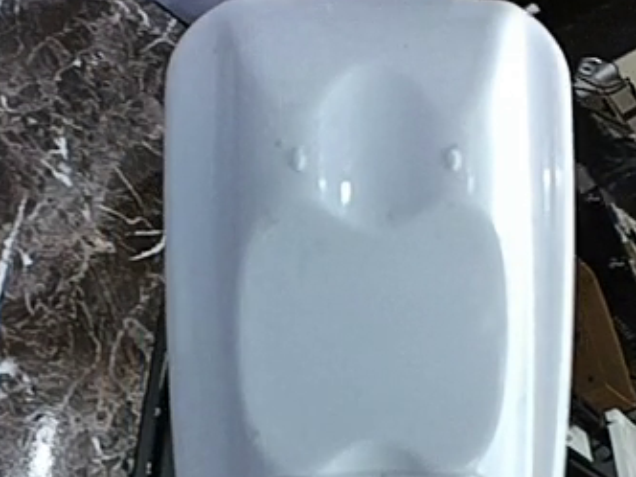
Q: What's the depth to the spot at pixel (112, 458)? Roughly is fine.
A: About 0.35 m from the camera.
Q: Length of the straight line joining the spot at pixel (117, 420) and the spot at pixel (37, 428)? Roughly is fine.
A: Looks like 0.06 m.
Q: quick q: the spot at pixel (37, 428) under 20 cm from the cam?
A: no
